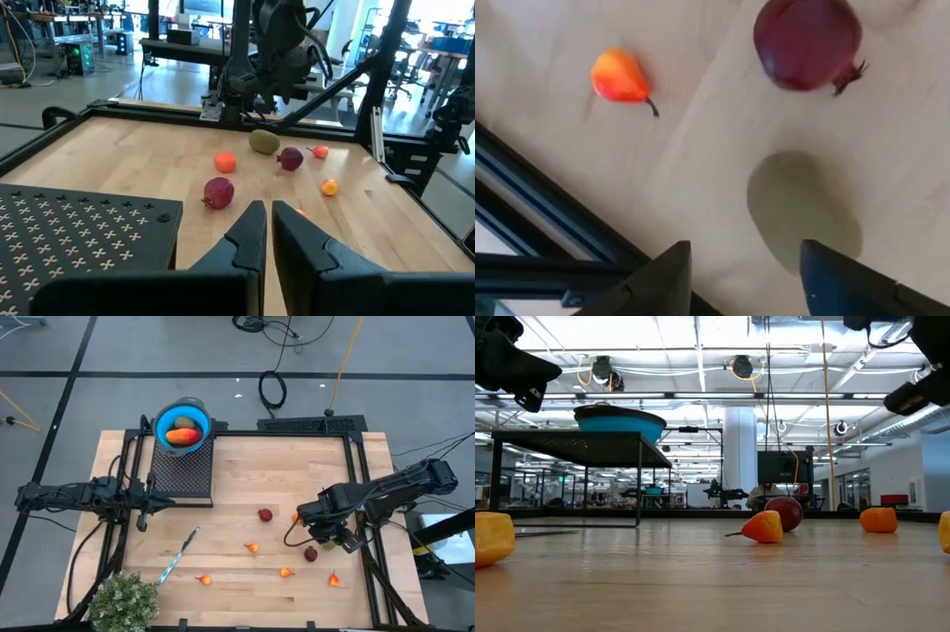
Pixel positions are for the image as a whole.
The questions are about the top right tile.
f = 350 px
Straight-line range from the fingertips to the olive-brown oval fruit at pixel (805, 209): 0.114 m.
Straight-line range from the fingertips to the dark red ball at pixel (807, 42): 0.098 m.
